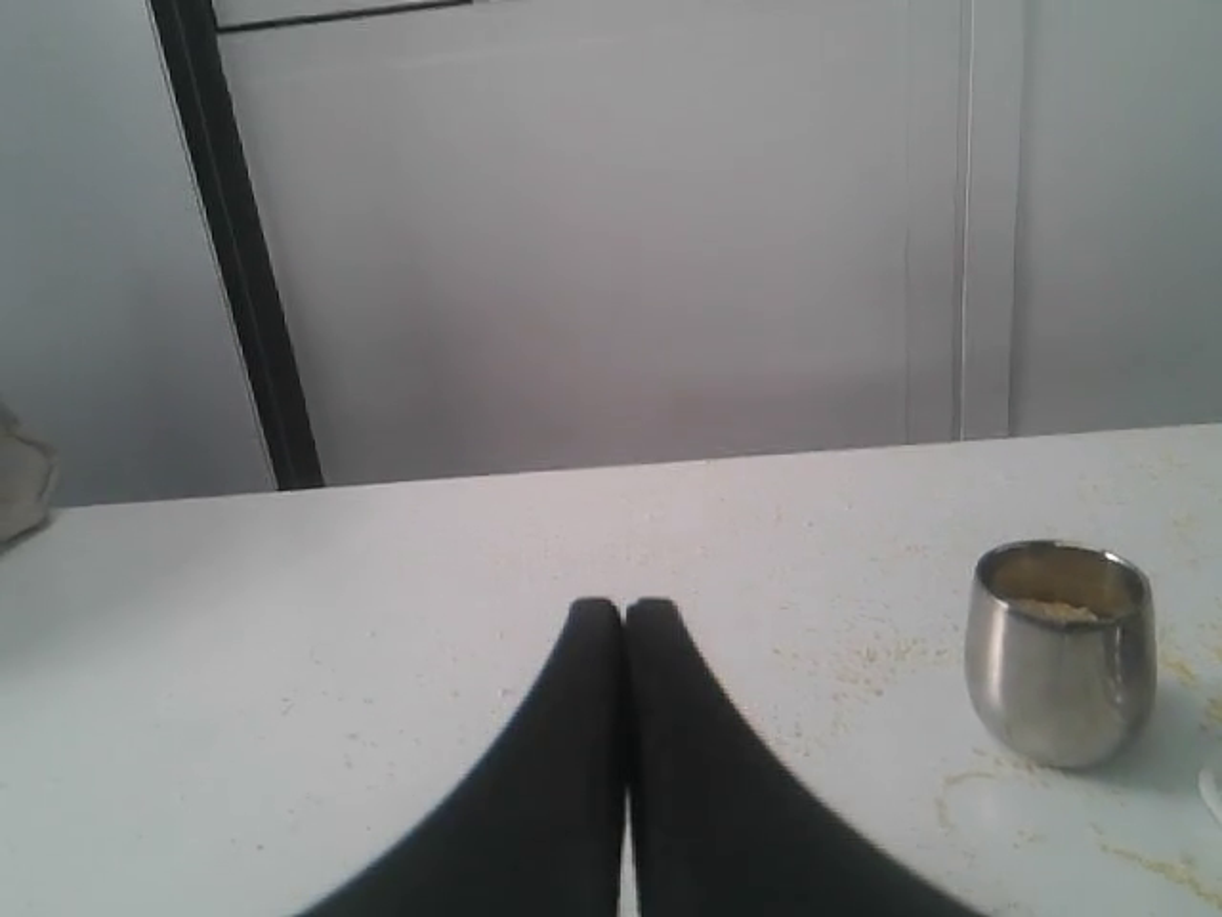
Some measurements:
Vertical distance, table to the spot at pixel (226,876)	0 mm.
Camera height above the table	297 mm.
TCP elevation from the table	226 mm.
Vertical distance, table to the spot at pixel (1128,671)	53 mm.
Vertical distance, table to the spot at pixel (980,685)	34 mm.
